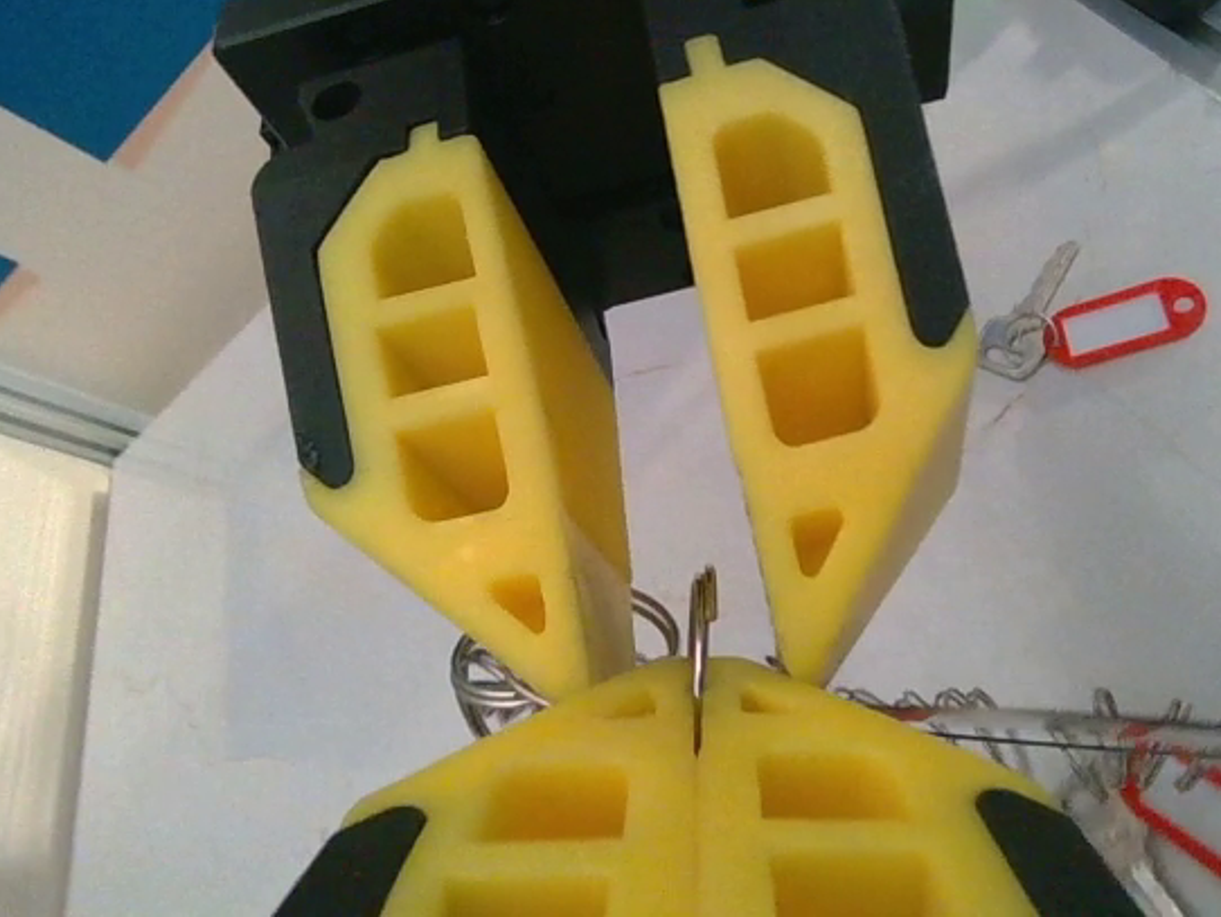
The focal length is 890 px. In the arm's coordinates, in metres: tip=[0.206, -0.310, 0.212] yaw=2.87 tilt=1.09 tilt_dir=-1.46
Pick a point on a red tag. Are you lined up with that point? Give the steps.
Red tag: pixel (1152, 314)
Where the gripper would land if it went straight down: (700, 704)
Error right in the picture ≈ 0.035 m
Error up in the picture ≈ 0.139 m
Picture right, in the arm's axes = (cos(yaw), sin(yaw)) = (cos(2.87), sin(2.87)) = (-0.963, 0.268)
Picture up, in the arm's axes = (-sin(yaw), cos(yaw)) = (-0.268, -0.963)
Move = error right · picture right + error up · picture up = 0.035 · (-0.963, 0.268) + 0.139 · (-0.268, -0.963) = (-0.071, -0.124) m
Goal = tip + move = (0.206, -0.310) + (-0.071, -0.124) = (0.135, -0.434) m
Length of the move = √((-0.071)² + (-0.124)²) = 0.143 m
Lined up (within 0.02 m)? 0.143 ≥ 0.02, so no
